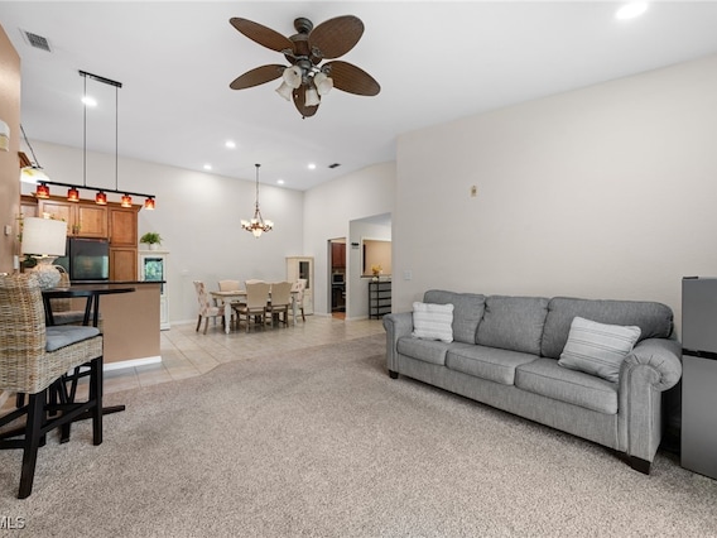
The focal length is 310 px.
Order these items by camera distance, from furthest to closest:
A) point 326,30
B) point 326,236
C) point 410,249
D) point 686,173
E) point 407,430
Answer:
point 326,236, point 410,249, point 686,173, point 407,430, point 326,30

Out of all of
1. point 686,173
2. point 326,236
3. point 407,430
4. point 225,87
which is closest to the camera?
point 407,430

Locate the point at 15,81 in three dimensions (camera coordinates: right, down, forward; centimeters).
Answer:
(-318, -173, 271)

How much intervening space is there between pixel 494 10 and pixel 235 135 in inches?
151

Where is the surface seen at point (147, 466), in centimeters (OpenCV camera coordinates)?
(-128, 119, 181)

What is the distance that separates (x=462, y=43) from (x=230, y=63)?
2159mm

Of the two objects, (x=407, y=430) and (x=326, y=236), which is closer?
(x=407, y=430)

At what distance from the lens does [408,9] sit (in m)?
2.35

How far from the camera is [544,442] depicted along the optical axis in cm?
226

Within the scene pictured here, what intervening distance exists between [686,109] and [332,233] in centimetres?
602

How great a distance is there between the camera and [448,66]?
3.04m

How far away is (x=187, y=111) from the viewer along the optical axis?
396 cm

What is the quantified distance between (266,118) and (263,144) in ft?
3.49

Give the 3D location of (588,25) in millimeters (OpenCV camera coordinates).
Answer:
(1758, -1867, 2502)

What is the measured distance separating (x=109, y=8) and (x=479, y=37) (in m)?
2.90

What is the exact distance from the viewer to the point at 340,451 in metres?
2.05

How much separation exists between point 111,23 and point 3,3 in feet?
2.29

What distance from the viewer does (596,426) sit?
2120mm

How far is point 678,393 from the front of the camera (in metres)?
2.32

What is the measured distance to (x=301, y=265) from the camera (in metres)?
8.22

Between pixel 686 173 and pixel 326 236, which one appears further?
pixel 326 236

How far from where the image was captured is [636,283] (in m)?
3.03
